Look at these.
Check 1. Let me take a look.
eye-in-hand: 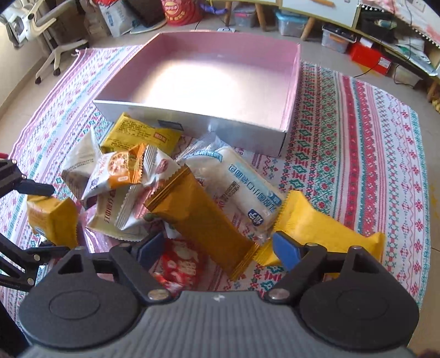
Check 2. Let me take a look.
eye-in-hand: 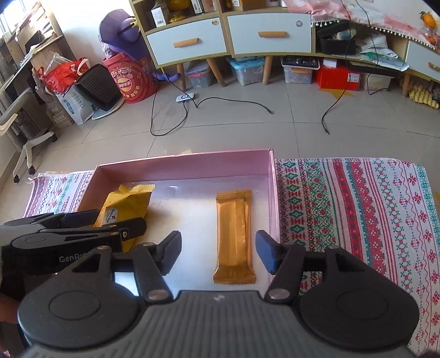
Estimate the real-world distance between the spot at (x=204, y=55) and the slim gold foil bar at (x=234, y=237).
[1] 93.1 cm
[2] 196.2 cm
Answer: [1]
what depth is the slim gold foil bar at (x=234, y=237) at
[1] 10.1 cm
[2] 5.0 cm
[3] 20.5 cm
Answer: [3]
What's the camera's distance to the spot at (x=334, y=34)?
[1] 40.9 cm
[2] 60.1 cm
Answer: [2]
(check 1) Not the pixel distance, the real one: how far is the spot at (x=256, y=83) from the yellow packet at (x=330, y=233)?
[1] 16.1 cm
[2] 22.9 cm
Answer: [2]
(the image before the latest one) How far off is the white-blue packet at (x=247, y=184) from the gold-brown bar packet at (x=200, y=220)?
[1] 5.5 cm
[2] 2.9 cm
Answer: [1]
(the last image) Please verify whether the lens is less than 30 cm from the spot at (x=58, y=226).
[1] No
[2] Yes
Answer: [2]
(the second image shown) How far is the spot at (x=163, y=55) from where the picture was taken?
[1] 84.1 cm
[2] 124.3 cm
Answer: [1]
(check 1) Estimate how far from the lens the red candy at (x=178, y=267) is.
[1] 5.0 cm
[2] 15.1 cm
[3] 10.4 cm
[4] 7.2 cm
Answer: [2]
